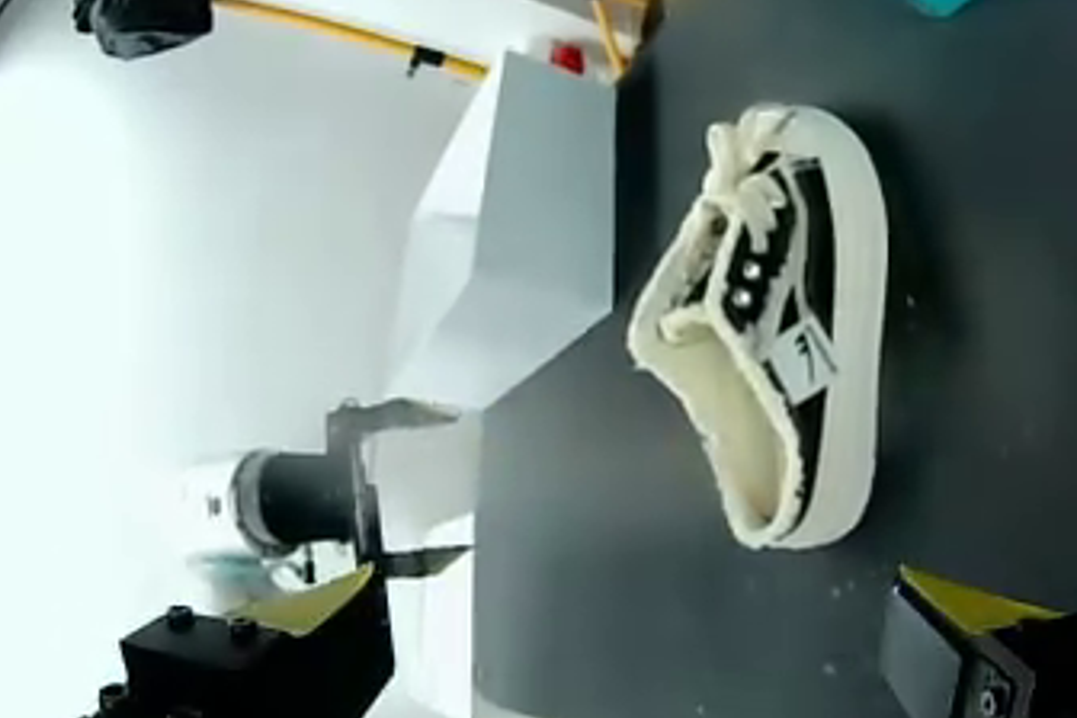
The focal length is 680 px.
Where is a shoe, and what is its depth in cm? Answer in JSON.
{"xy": [774, 322], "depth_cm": 32.9}
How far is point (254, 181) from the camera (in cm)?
168.8
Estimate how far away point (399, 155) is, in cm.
194.8
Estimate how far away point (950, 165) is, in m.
0.322
